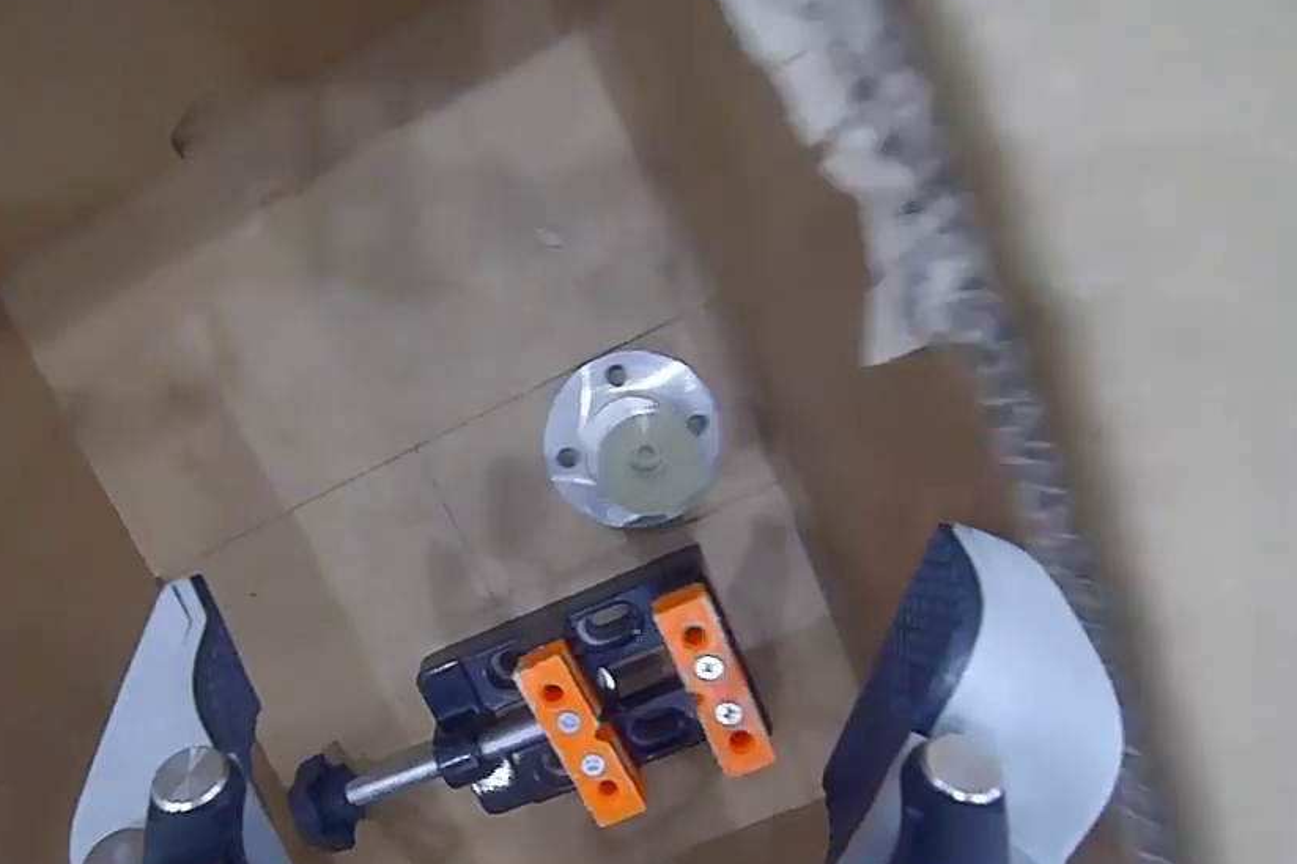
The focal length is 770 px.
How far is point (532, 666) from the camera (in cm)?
21.8
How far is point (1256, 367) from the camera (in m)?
0.083
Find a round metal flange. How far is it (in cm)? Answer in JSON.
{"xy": [639, 452], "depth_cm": 24.2}
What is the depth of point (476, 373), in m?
0.251
